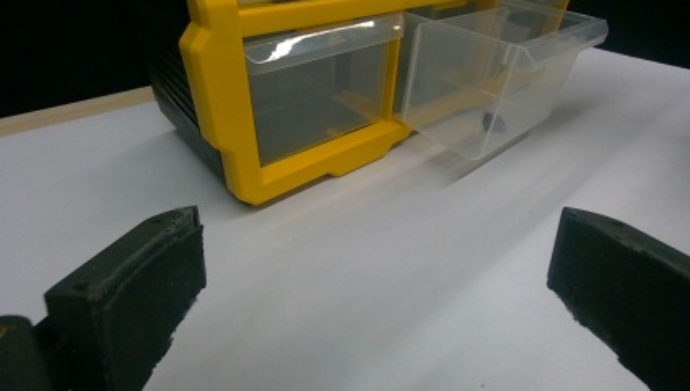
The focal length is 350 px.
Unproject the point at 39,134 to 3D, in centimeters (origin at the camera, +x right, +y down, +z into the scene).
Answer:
(-26.8, -5.4, 30.7)

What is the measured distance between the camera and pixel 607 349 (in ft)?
0.564

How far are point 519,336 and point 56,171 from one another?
33.3 centimetres

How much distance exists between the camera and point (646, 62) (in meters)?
0.494

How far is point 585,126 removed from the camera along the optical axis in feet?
1.138

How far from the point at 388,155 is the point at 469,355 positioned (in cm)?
17.1

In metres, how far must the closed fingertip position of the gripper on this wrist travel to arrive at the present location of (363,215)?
0.126

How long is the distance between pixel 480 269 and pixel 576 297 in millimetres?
130

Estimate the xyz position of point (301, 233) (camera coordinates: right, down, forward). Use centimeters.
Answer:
(-2.8, 2.4, 22.5)

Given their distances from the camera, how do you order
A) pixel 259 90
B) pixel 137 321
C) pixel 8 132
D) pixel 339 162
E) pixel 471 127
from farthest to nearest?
1. pixel 8 132
2. pixel 339 162
3. pixel 471 127
4. pixel 259 90
5. pixel 137 321

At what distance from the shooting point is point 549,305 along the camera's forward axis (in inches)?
7.46

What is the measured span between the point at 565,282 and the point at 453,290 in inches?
4.57

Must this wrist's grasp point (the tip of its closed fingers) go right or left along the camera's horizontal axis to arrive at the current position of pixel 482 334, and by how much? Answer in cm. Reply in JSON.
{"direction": "right", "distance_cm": 5.9}

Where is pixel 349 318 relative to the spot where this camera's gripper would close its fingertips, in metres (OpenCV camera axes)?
(-0.008, 0.055, 0.067)

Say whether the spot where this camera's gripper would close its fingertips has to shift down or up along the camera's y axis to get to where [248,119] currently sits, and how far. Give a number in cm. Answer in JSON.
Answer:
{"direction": "up", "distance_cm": 4.9}

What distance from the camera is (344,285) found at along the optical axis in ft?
0.643

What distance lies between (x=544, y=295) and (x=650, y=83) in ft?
1.347

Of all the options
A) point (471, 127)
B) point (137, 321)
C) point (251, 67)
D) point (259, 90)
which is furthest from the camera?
point (471, 127)

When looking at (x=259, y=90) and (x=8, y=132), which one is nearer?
(x=259, y=90)

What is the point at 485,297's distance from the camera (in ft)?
0.632

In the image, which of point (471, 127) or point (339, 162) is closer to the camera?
point (471, 127)

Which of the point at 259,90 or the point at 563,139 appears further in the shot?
the point at 563,139

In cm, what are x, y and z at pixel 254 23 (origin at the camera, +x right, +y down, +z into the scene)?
(-4.4, -8.4, 17.1)

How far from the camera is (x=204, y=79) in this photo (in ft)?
0.554

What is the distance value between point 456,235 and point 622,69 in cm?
43.6

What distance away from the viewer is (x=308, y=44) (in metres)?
0.197

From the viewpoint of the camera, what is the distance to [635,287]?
6.8 cm
